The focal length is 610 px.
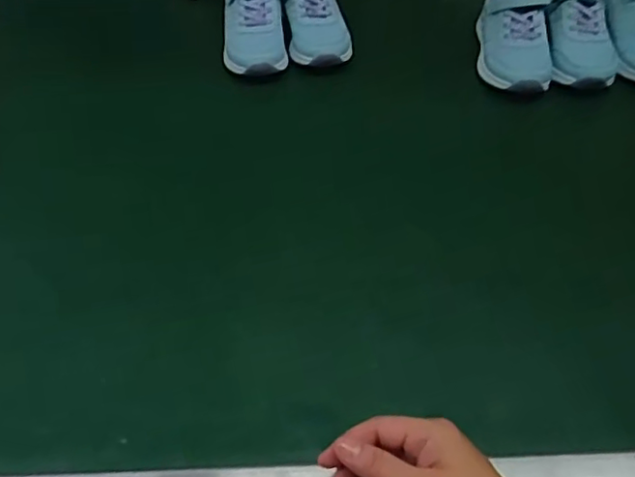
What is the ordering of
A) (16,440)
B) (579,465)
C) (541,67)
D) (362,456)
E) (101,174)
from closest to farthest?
(362,456)
(579,465)
(16,440)
(101,174)
(541,67)

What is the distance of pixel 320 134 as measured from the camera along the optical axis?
2.311 ft

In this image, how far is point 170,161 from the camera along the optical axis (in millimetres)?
676

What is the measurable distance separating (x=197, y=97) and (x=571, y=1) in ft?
1.53

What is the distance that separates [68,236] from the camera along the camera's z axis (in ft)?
1.98

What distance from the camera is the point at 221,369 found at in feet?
1.74

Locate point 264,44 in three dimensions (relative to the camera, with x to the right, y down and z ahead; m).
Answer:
(-0.066, -0.237, 0.756)

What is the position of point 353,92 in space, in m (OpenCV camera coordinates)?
(0.041, -0.172, 0.731)

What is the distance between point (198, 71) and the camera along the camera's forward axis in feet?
2.63

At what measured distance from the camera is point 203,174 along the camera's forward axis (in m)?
0.66

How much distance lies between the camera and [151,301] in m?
0.58

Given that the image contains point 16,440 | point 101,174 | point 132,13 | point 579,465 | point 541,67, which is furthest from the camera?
point 132,13

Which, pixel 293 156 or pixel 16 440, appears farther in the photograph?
pixel 293 156

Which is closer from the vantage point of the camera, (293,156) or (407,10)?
(293,156)

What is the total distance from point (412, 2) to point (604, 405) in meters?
0.67

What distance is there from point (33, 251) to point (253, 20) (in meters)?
0.39

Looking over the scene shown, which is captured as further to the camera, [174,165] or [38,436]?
[174,165]

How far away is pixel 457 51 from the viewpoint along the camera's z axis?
2.753 ft

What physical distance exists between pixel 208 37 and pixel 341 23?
19.3cm

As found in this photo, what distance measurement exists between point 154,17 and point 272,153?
34.3 cm

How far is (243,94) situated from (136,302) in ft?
1.00

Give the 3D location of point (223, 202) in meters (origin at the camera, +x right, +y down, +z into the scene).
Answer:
(-0.101, -0.038, 0.648)

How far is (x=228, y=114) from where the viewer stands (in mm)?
725
